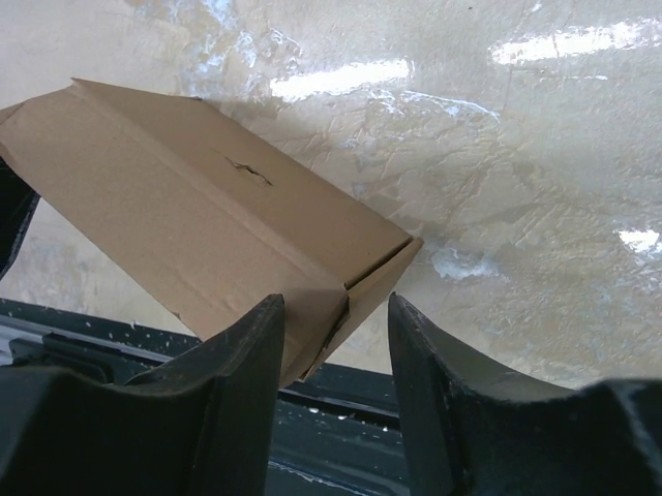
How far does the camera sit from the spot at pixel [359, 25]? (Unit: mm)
215 mm
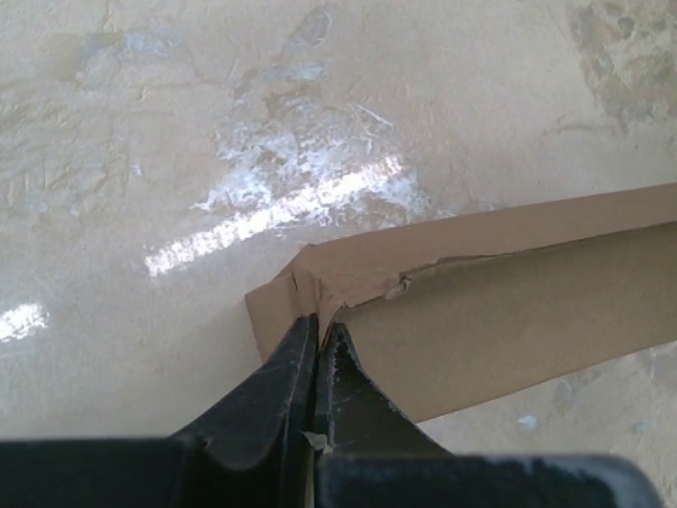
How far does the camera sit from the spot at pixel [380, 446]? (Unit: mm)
74 mm
